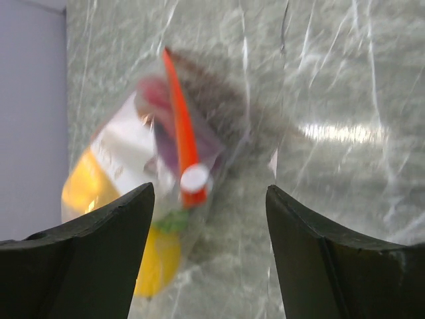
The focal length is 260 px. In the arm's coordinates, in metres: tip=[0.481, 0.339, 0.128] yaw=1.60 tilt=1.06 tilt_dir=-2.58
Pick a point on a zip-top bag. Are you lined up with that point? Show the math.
Zip-top bag: at (120, 149)
Spot straight below the gripper: (208, 190)
Gap right in the picture ≈ -0.069 m
Gap up in the picture ≈ 0.023 m
Picture right, in the arm's axes = (cos(yaw), sin(yaw)) = (cos(1.60), sin(1.60)) = (-0.029, 1.000)
Picture up, in the arm's axes = (-sin(yaw), cos(yaw)) = (-1.000, -0.029)
Move = gap right × picture right + gap up × picture up = -0.069 × (-0.029, 1.000) + 0.023 × (-1.000, -0.029) = (-0.021, -0.070) m
Target = tip + move = (0.481, 0.339) + (-0.021, -0.070) = (0.460, 0.269) m
Length of the move = √((-0.021)² + (-0.070)²) = 0.073 m
Lined up (within 0.02 m)? 0.073 ≥ 0.02, so no
